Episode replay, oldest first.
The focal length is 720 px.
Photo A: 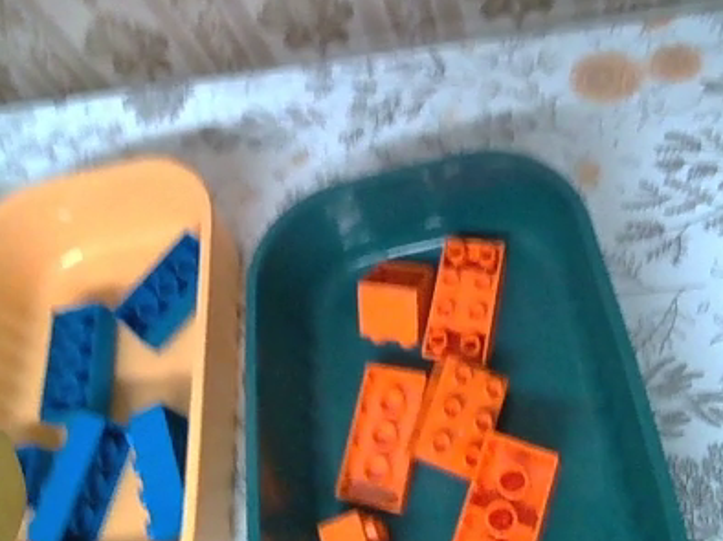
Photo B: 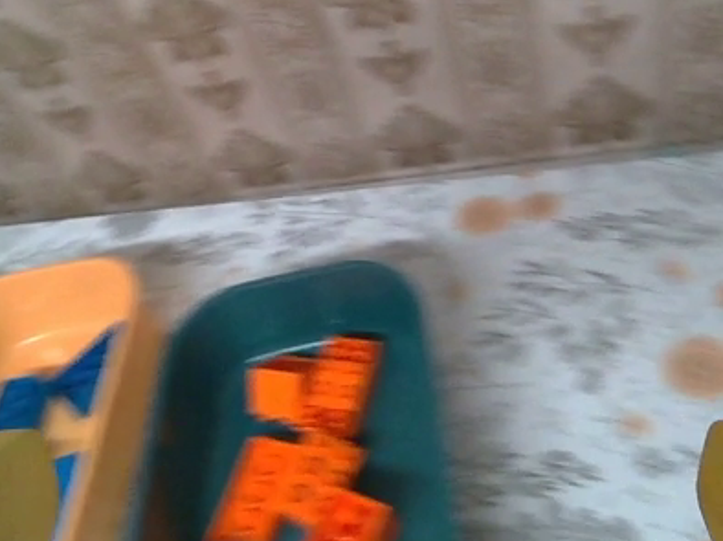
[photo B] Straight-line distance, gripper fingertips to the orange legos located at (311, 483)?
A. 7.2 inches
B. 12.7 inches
B
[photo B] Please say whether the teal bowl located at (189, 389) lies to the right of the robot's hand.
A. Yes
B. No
B
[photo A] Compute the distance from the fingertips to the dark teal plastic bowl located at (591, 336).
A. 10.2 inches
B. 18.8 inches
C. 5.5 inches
A
